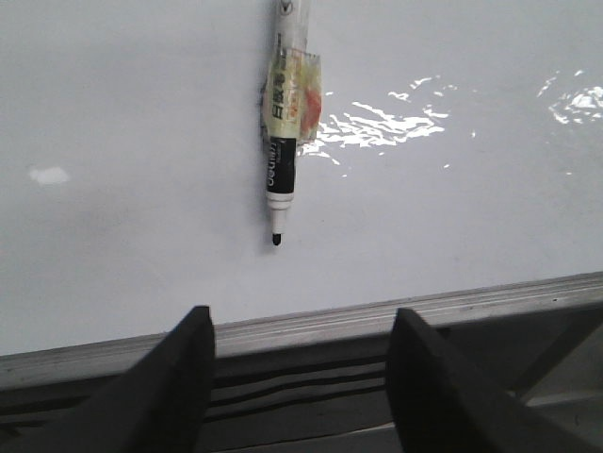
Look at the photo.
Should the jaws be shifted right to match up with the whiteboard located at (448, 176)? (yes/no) Yes
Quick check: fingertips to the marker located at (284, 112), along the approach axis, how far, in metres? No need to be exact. 0.12 metres
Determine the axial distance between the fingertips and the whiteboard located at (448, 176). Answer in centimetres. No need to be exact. 15 centimetres
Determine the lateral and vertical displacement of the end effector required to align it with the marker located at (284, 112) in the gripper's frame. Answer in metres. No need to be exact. Left 0.01 metres, up 0.04 metres
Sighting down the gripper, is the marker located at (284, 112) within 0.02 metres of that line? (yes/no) No
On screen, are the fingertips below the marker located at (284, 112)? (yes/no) Yes
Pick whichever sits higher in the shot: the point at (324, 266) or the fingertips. The point at (324, 266)
